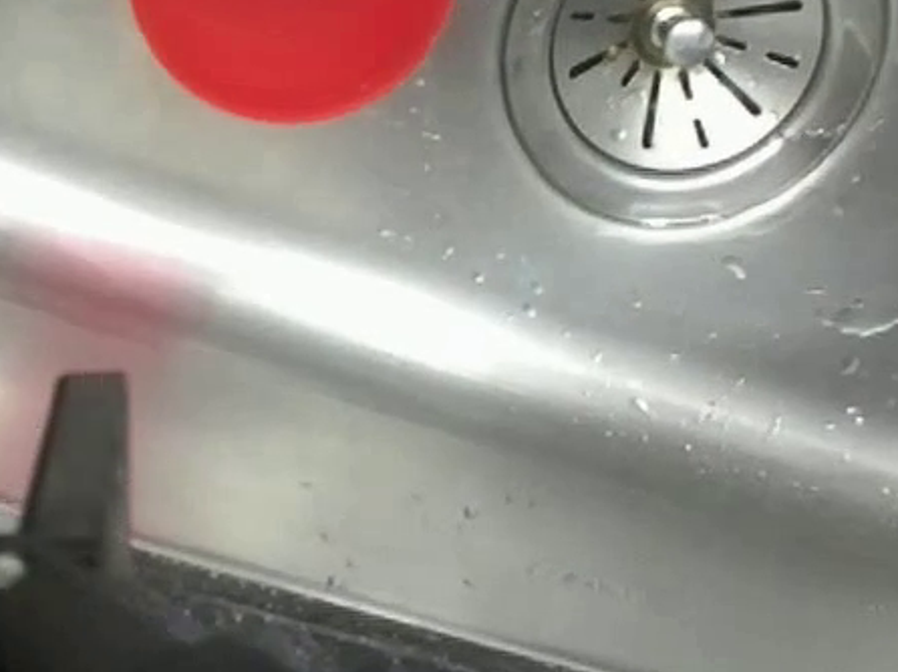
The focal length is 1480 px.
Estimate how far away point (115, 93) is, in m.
0.439
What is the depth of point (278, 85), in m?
0.358
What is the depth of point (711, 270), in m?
0.467
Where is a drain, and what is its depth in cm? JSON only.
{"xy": [697, 27], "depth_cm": 43.3}
